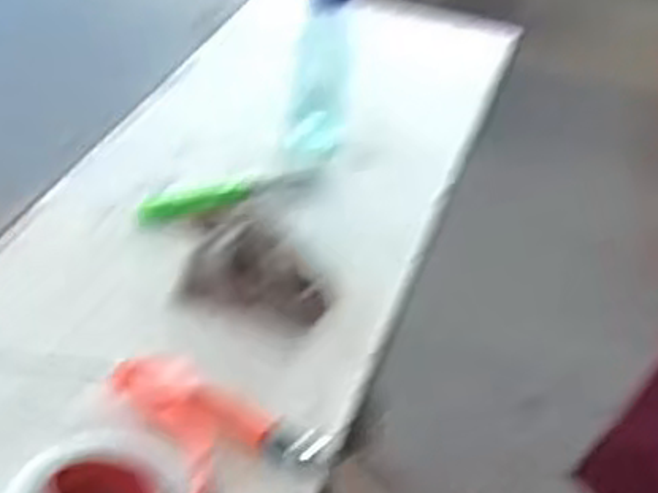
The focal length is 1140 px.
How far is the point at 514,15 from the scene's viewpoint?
248.3cm

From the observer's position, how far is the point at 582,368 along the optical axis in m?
2.227

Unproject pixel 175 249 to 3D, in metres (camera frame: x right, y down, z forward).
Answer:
(-0.155, 0.004, 1.146)

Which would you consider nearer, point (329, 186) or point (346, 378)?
point (346, 378)

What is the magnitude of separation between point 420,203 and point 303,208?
5.19 inches

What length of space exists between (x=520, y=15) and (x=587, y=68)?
0.620ft

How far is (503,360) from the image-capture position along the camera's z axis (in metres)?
2.187

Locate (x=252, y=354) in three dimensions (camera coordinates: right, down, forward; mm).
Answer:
(-70, 100, 1045)

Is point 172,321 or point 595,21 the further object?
point 595,21

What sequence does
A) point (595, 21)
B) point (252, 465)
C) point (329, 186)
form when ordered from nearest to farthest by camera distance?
1. point (252, 465)
2. point (329, 186)
3. point (595, 21)

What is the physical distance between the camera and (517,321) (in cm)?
219.0

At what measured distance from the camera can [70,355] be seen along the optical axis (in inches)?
39.63

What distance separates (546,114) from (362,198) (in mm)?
1197

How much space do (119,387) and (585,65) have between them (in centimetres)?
174.9

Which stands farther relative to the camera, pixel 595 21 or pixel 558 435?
pixel 595 21

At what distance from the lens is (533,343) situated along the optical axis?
7.211 ft

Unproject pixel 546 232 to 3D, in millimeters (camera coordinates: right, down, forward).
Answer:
(433, -28, 2265)

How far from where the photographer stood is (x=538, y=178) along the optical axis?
7.678ft

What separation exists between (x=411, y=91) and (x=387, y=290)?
47.0 centimetres

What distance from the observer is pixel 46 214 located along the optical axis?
3.843 ft

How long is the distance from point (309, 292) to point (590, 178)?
1.417 m

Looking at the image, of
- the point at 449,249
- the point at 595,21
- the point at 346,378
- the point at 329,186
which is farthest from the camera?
the point at 595,21

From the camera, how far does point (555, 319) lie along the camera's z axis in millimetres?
2213
